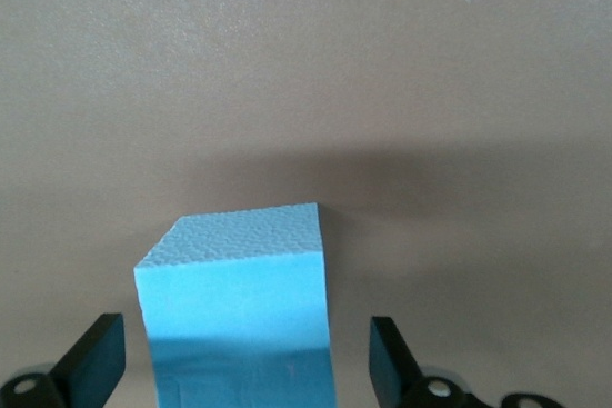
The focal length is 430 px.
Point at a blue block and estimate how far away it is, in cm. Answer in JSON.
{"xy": [238, 347], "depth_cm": 12.7}
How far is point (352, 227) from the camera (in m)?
0.19
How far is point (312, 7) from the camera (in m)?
0.17
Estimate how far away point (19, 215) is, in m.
0.19
